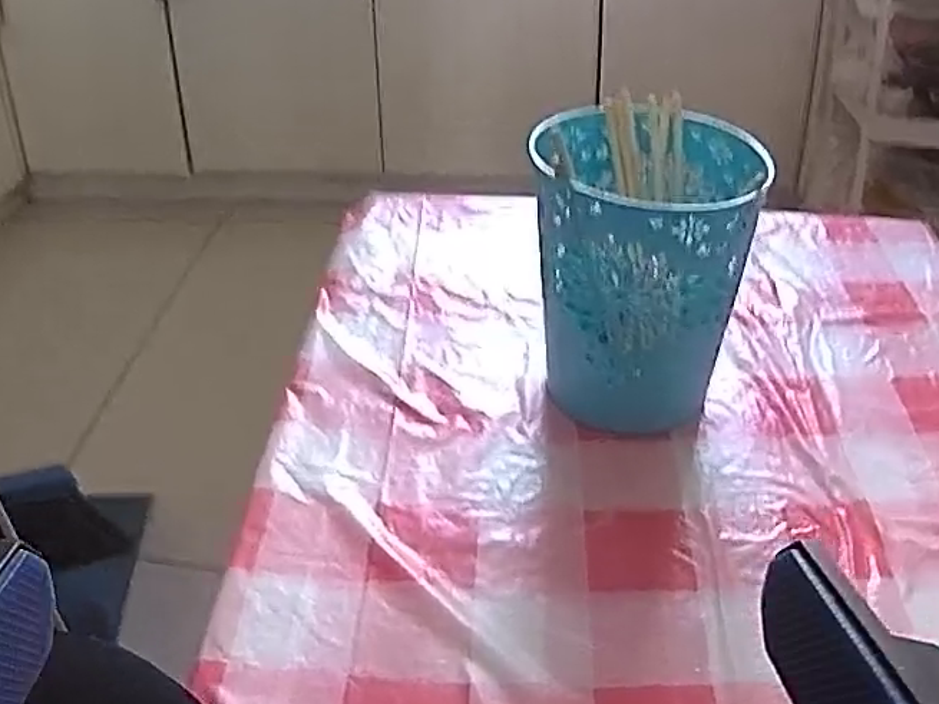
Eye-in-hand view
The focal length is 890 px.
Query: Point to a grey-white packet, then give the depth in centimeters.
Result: I don't see the grey-white packet anywhere in the frame.
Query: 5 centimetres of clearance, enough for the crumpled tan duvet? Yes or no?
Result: I can't spot any crumpled tan duvet.
Query: How far does the red-and-white checked cloth at column 640, row 561 lie from the point of view of this shot? Reply in plain English.
Result: The distance from the camera to the red-and-white checked cloth at column 640, row 561 is 44.0 centimetres.
Query: Need depth of the turquoise perforated holder from the camera. Reply in plain English.
Result: From where the picture was taken, the turquoise perforated holder is about 45.4 centimetres away.
